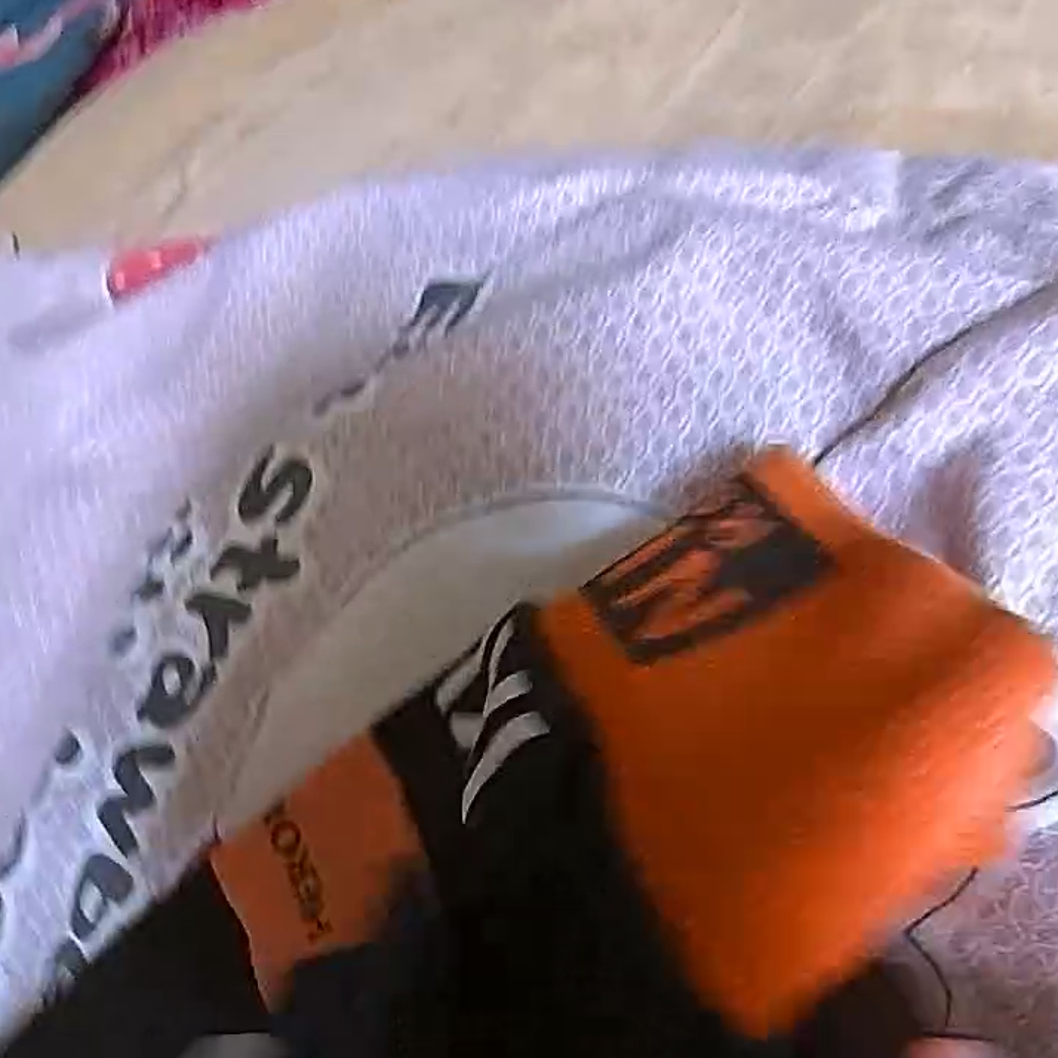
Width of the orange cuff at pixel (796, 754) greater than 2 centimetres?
yes
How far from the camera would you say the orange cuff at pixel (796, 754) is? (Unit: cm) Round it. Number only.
10
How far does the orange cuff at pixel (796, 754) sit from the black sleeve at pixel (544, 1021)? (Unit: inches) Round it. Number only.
2
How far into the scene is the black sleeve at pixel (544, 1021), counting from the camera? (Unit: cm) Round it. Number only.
11
